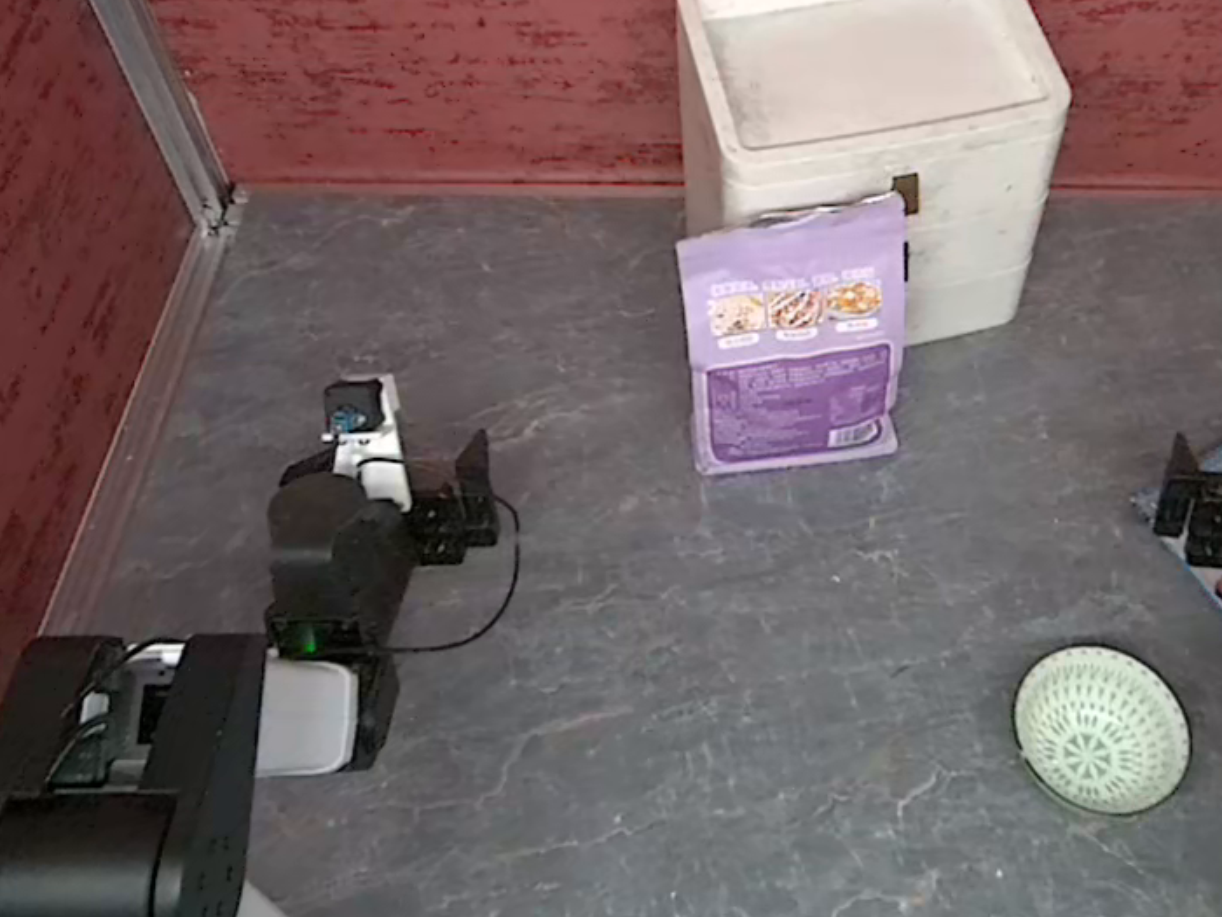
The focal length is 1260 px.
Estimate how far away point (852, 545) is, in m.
0.995
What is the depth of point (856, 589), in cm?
97.0
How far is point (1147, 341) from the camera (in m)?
1.130
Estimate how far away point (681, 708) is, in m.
0.909
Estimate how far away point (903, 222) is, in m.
0.929
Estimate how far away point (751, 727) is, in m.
0.902
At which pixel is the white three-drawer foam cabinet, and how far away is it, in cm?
(931, 75), 98.8 cm
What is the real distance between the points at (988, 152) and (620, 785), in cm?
52.6
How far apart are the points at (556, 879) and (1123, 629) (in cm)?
44.6
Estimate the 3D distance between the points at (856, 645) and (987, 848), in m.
0.167
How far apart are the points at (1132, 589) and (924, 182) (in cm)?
35.2
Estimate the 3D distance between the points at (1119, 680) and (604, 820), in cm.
36.8
